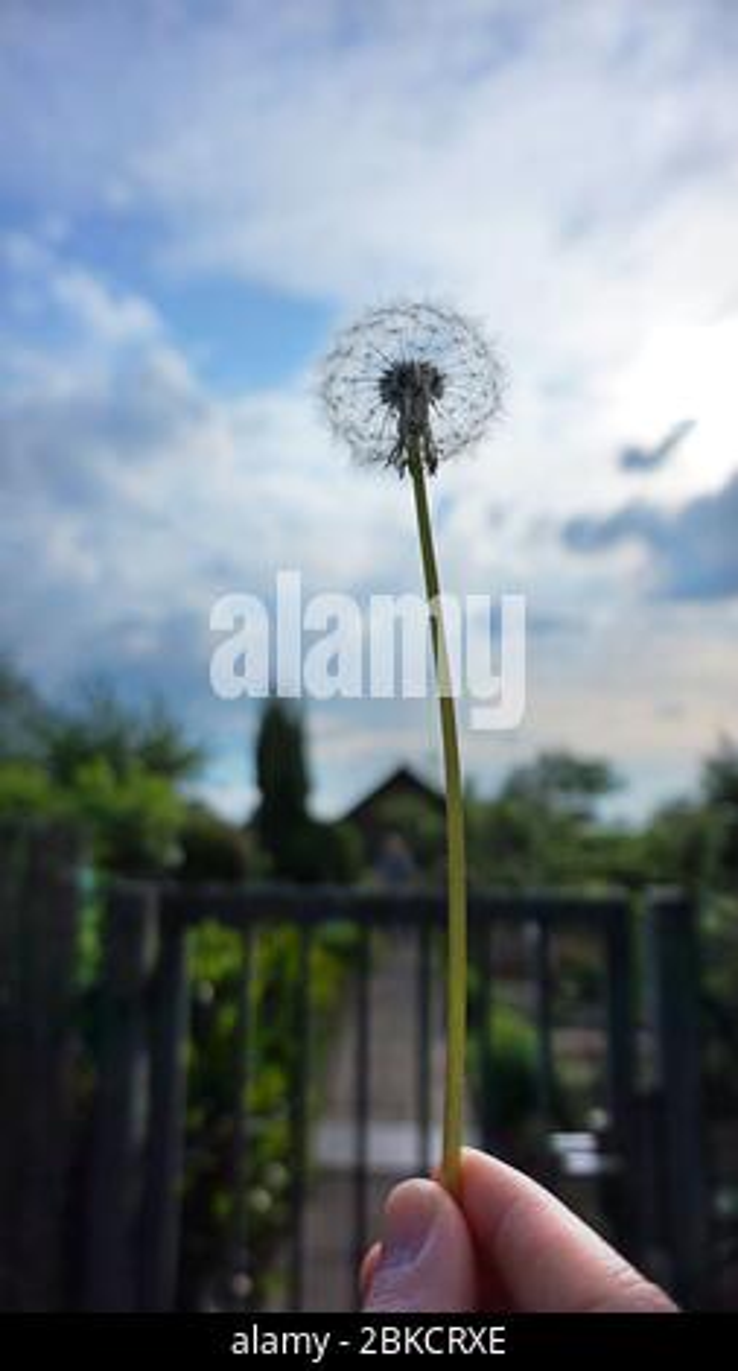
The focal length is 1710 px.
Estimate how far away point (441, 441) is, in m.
0.404
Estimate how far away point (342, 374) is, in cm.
41.6
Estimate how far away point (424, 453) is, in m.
0.401
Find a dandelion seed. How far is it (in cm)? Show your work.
Position in the image: (412, 386)
Endpoints: (325, 401), (500, 369)
Span in pixels = √((500 - 325)² + (401 - 369)²) = 178 px
True span ≈ 4.3 cm
Depth = focal length × true span / span in pixels = 1710 × 4.3 / 178 = 41.3 cm
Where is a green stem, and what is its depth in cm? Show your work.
Position in the image: (450, 838)
Endpoints: (415, 447), (456, 1188)
Span in pixels = √((456 - 415)² + (1188 - 447)²) = 742 px
True span ≈ 16.8 cm
Depth = focal length × true span / span in pixels = 1710 × 16.8 / 742 = 38.7 cm
